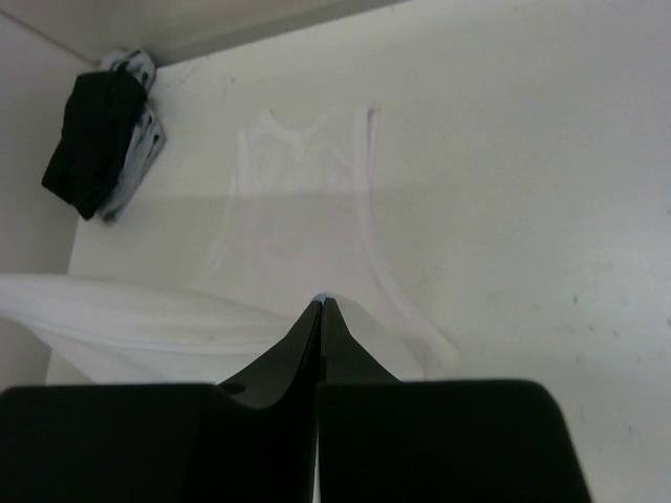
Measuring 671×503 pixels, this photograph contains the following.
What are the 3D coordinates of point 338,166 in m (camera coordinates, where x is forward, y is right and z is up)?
(0.405, 0.001, 0.088)

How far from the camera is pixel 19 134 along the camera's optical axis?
632 millimetres

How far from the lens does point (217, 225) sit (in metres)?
0.480

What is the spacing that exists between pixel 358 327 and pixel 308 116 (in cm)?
22.7

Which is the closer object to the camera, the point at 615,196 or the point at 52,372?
the point at 615,196

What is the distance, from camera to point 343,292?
379mm

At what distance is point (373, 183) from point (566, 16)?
199mm

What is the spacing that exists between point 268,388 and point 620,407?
0.279 meters

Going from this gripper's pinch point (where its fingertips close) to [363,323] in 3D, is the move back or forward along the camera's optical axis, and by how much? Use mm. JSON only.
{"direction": "forward", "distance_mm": 212}

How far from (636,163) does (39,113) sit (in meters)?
0.797

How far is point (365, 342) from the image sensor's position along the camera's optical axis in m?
0.356

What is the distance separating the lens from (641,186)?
274 mm

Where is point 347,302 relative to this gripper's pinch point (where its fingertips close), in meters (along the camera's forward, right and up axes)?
(0.224, 0.014, -0.023)

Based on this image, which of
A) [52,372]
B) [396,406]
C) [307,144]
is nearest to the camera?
[396,406]

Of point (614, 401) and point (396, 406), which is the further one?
point (614, 401)

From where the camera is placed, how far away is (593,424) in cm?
26.6

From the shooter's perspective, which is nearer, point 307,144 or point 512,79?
point 512,79

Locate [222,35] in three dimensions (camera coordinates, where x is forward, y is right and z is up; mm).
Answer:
(546, -153, 294)

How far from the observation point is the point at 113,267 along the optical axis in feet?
1.891

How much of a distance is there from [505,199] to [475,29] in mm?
157

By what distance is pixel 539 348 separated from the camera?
29.0 cm

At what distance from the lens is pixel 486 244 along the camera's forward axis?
0.320 meters

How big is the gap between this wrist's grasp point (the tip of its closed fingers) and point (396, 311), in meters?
0.210

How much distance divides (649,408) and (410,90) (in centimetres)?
30.4

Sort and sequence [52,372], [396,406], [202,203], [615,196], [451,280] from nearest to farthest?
[396,406] → [615,196] → [451,280] → [202,203] → [52,372]

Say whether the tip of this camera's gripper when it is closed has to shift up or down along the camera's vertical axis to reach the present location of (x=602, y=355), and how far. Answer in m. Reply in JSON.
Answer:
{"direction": "down", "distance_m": 0.047}

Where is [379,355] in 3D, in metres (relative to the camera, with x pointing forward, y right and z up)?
(0.348, 0.035, -0.085)
